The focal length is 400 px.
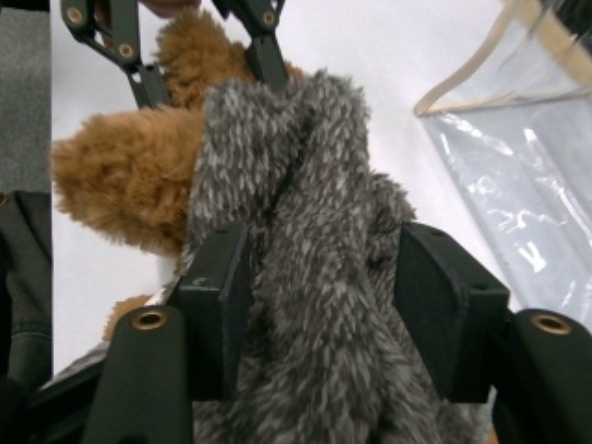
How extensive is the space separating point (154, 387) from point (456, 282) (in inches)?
2.14

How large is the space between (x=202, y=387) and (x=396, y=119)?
0.33 meters

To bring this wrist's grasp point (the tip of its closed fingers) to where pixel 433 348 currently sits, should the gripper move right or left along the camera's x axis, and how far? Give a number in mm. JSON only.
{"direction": "right", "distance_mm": 23}

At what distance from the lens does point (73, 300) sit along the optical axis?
23.8 centimetres

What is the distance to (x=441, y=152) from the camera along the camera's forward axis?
0.35 m

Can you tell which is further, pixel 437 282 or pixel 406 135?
pixel 406 135

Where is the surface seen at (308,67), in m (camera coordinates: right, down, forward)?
(0.011, -0.145, 0.376)

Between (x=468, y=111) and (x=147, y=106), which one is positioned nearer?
(x=147, y=106)

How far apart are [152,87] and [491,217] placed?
26.7 cm

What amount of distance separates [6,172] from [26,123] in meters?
0.18

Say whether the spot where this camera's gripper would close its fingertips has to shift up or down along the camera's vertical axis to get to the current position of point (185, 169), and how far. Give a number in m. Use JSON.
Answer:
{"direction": "up", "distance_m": 0.030}

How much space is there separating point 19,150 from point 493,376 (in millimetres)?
1298

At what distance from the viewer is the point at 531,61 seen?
43.9cm

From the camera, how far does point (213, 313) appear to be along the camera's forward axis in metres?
0.07

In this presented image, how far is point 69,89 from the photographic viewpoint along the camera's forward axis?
1.049 feet

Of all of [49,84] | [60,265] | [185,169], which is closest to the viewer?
[185,169]

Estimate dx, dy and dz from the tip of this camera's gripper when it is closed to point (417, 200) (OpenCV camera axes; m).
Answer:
(0.089, -0.025, 0.204)

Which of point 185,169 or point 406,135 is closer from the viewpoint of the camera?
point 185,169

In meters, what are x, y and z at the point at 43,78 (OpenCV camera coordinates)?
(-0.786, -0.447, 1.219)

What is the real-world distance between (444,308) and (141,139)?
0.13 m

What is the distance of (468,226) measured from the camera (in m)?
0.31

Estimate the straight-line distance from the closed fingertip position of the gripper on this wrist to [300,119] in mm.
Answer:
70

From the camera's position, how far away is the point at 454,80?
0.32m

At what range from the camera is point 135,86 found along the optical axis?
0.17 m

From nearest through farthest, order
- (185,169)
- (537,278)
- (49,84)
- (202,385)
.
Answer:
(202,385) < (185,169) < (537,278) < (49,84)

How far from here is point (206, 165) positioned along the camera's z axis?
15.0 centimetres

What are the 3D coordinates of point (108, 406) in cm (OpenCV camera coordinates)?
(-2.3, 2.3, 4.9)
